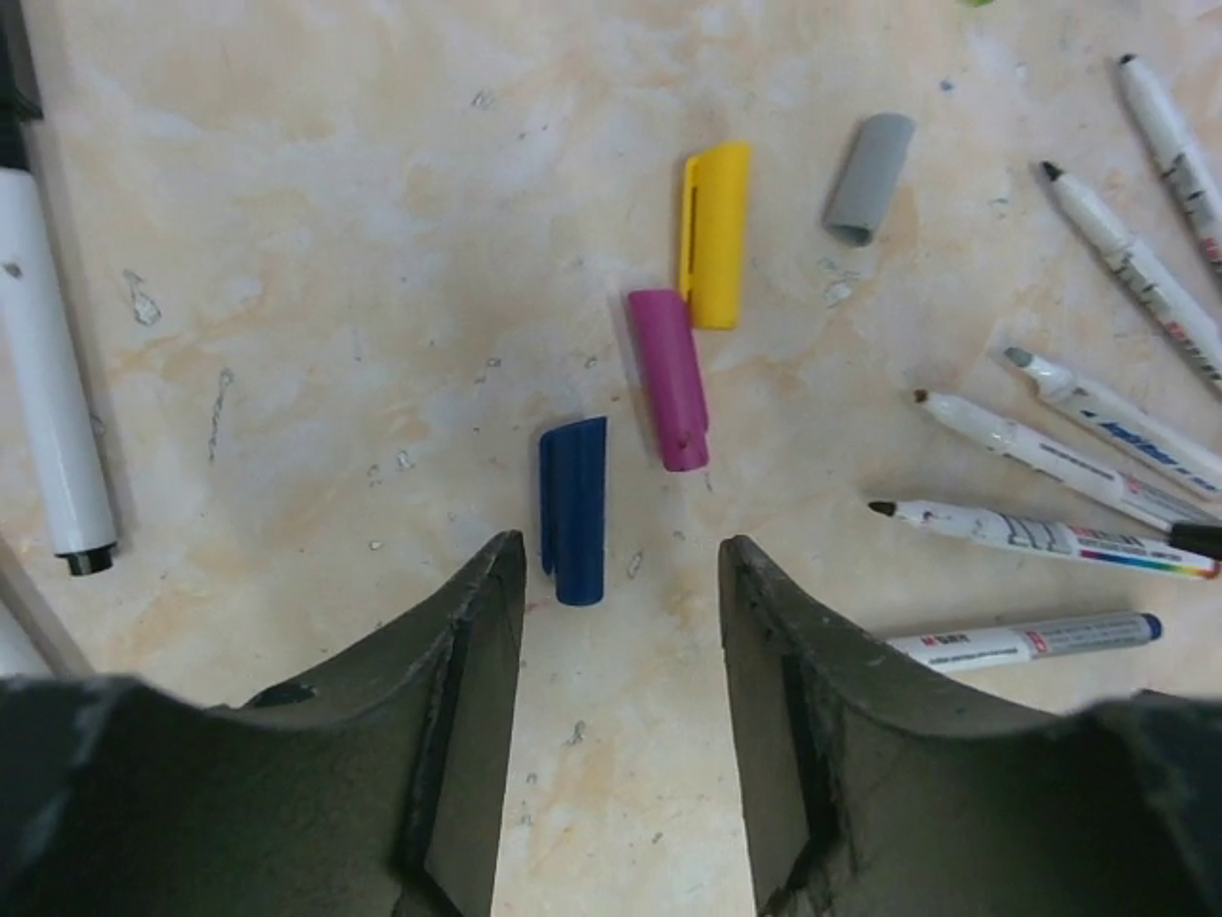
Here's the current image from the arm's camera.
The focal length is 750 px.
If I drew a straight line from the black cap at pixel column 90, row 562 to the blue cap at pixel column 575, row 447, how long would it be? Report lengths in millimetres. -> 94 millimetres
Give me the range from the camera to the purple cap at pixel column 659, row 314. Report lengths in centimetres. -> 16 centimetres
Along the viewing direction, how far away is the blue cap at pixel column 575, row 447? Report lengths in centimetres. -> 16 centimetres
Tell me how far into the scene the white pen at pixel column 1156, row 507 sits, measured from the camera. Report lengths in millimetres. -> 223 millimetres
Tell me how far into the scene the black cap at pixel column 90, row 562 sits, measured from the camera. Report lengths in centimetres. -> 14 centimetres
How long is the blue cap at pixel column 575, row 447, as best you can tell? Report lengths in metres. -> 0.04 metres
